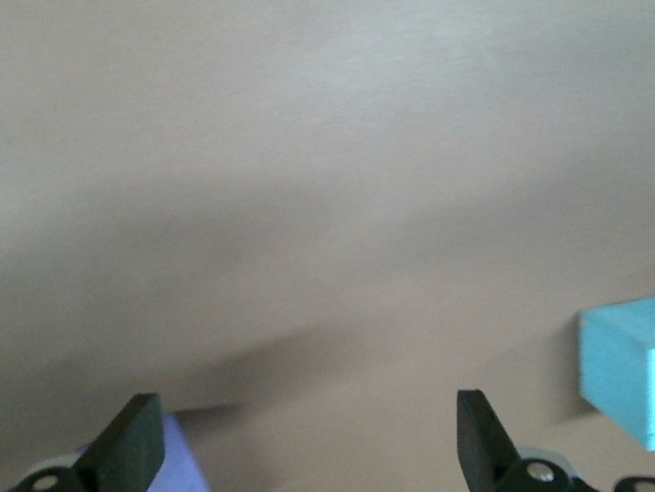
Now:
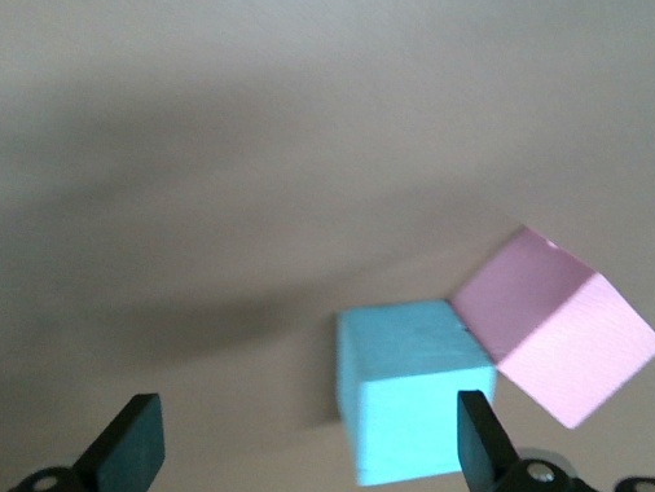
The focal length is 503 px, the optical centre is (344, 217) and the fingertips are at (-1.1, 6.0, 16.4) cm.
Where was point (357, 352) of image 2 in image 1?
[620, 333]
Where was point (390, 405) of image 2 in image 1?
out of view
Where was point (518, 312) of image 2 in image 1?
out of view
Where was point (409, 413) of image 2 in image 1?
out of view
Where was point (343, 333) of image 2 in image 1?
[587, 329]
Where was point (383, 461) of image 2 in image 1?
out of view
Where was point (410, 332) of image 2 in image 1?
out of view
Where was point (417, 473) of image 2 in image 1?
out of view
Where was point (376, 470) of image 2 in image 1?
out of view
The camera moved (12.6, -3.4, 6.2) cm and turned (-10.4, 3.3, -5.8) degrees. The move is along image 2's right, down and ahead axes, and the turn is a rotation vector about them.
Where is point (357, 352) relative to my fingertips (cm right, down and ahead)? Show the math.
In image 1: (620, 333)
Lens distortion: small
Corrected for the turn = (620, 333) rotated by (10.4, -3.3, 5.8) degrees = (568, 262)
Shift in x = 568 − 357 = 211 px
Pixels from centre = 568 − 344 = 224 px
Depth = (focal length × move right − pixels from centre × move ahead) / shift = (503 × 12.6 − 224 × 6.2) / 211 = (6337.8 − 1388.8) / 211 = 4949 / 211 = 23.5 cm
Right of the camera = (x − centre x) × depth / focal length = (357 − 344) × 23.5 / 503 = 0.6 cm
Down from the camera = (y − centre y) × depth / focal length = (352 − 217) × 23.5 / 503 = 6.3 cm
Offset = (right, down, depth) − fingertips = (0.6, 6.3, 23.5) − (-1.1, 6.0, 16.4) = (1.7, 0.3, 7.1) cm
Between the fingers? no
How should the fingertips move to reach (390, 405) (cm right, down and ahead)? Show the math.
In image 1: out of view, so can't triangulate
Estimated depth ≈ 21.5 cm
Right of the camera = (x − centre x) × depth / focal length = (390 − 344) × 21.5 / 503 = 2.0 cm
Down from the camera = (y − centre y) × depth / focal length = (405 − 217) × 21.5 / 503 = 8.0 cm
Offset = (right, down, depth) − fingertips = (2.0, 8.0, 21.5) − (-1.1, 6.0, 16.4) = (3.1, 2.0, 5.1) cm
Between the fingers? no
